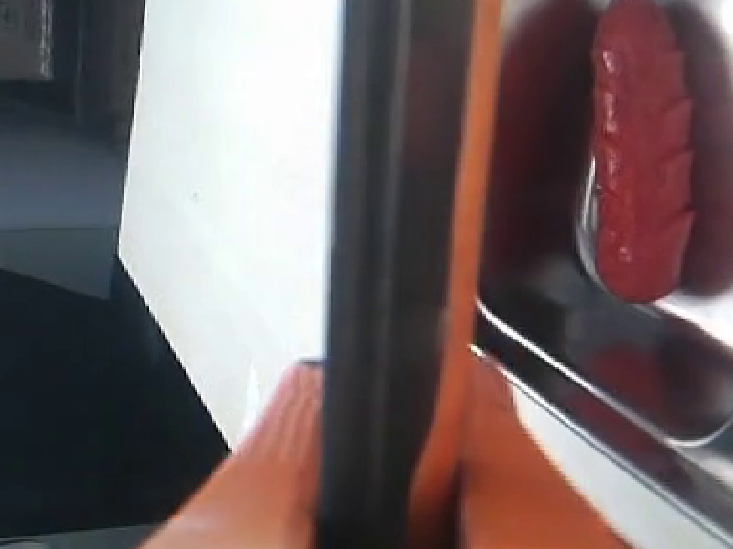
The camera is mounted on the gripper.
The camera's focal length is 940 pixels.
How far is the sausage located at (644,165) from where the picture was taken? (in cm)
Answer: Roughly 28 cm.
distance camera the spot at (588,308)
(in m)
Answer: Roughly 0.31 m.
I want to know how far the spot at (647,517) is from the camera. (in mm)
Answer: Roughly 306 mm.
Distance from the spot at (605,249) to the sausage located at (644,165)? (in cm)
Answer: Roughly 3 cm.
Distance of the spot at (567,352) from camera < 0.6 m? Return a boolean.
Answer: True
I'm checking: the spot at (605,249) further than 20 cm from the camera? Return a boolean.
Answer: True
